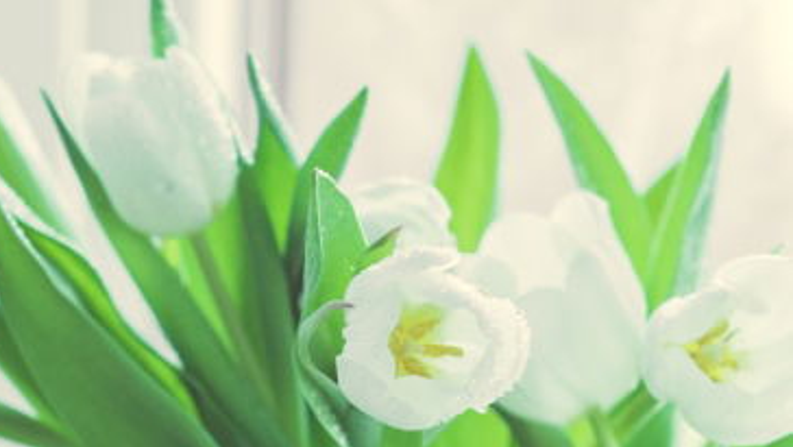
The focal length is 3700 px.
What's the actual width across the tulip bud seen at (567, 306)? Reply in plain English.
It's about 41 mm across.

